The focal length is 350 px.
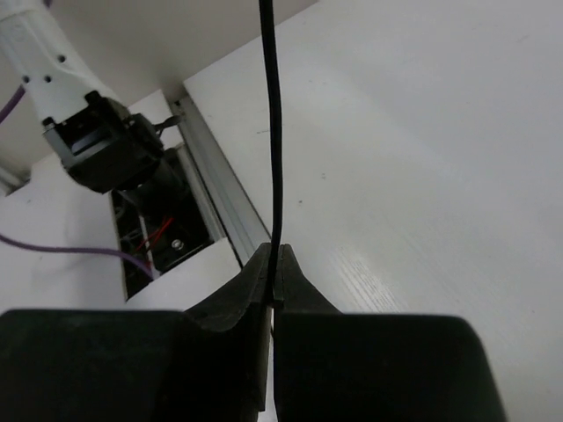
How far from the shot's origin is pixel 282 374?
3.1 cm

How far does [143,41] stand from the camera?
563 millimetres

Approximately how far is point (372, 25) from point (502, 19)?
178mm

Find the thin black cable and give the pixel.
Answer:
(273,132)

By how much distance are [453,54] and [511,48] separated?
63 mm

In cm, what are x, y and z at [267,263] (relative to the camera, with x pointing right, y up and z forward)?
(-0.7, -1.9, 11.8)

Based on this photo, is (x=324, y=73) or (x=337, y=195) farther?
(x=324, y=73)

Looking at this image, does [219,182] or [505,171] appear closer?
[505,171]

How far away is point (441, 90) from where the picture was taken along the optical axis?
1.318 feet

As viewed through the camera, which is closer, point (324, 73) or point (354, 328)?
point (354, 328)

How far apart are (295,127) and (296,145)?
3.4cm

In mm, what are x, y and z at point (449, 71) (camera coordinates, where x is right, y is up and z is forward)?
(195, 166, 415)

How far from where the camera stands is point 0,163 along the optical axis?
1.885 ft

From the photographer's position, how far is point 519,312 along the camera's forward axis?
9.61 inches

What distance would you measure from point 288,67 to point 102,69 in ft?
1.01

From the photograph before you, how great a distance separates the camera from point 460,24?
0.46 meters

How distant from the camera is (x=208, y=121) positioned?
0.52 metres

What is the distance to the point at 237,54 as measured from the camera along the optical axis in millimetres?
620
